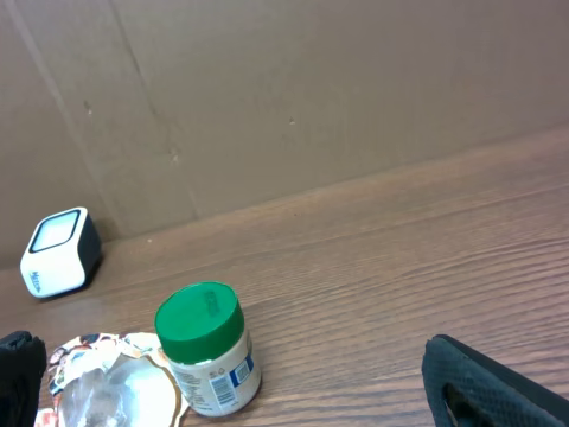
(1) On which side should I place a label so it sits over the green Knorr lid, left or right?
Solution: Left
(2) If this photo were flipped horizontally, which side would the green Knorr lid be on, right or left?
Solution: Right
